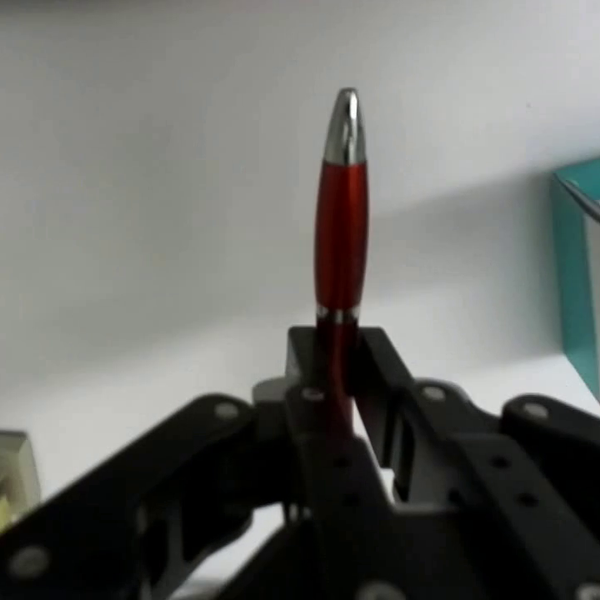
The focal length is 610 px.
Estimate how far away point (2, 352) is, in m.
0.246
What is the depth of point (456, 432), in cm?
10.9
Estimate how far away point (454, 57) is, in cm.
17.9
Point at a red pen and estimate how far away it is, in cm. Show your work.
Location: (342, 177)
Edge pixels: (315, 254), (366, 255)
Apparent size = √((366 - 315)² + (255 - 254)²) = 51 px
Actual size ≈ 1.2 cm
Depth = focal length · actual size / apparent size = 610 · 1.2 / 51 = 14.4 cm
